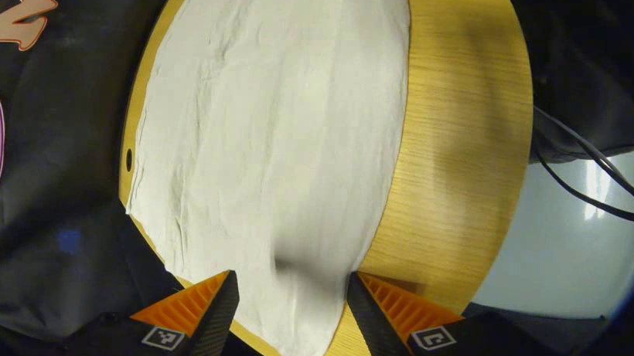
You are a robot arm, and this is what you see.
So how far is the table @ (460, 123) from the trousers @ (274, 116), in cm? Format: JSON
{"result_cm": 12.3}
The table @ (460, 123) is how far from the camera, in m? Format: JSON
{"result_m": 0.107}
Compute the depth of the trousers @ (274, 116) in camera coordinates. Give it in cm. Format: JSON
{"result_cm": 17.2}
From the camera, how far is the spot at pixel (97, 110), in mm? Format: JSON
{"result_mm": 367}
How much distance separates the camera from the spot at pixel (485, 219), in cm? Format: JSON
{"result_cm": 10.2}
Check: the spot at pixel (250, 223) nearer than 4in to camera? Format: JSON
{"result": false}
